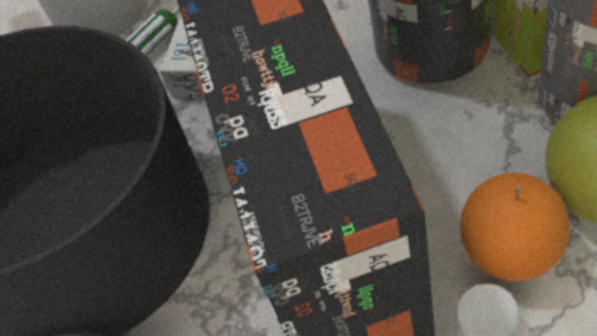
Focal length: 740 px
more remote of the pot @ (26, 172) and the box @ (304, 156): The pot.
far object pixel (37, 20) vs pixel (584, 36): Pixel (37, 20).
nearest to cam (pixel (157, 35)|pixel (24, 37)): Pixel (24, 37).
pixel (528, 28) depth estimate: 462 millimeters.
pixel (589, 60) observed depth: 399 millimeters.
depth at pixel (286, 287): 270 millimeters.
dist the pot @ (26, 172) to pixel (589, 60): 367 millimeters.
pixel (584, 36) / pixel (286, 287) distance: 230 millimeters.
